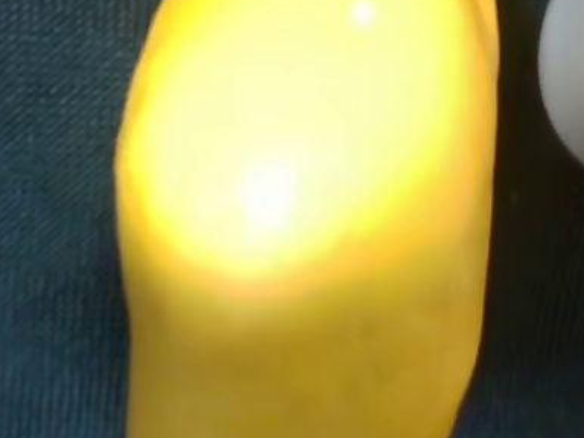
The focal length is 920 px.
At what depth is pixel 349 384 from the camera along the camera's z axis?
0.138 meters

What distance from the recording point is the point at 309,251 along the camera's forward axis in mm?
132

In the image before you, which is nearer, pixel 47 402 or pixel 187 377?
pixel 187 377

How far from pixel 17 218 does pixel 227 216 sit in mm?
58

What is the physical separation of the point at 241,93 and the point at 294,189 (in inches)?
0.60

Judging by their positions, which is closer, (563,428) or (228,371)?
(228,371)

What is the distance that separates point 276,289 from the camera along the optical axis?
0.433ft

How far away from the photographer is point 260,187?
129 mm

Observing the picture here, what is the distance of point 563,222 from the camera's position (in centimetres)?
19.0

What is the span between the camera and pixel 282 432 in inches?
5.44

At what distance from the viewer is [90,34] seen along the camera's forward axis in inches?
6.54

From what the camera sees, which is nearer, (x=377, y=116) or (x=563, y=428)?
(x=377, y=116)

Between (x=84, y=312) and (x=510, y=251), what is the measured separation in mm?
85

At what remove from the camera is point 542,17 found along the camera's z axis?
181mm

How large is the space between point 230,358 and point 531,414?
8.6 centimetres

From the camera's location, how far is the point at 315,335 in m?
0.135

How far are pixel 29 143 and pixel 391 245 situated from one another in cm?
7.3

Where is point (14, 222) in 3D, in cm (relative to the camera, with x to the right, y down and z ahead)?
(-5.2, 0.1, 16.9)

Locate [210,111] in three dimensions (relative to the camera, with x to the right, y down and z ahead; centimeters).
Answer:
(-1.1, -1.5, 12.9)

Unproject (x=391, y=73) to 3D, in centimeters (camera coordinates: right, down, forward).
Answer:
(1.4, -2.0, 13.0)
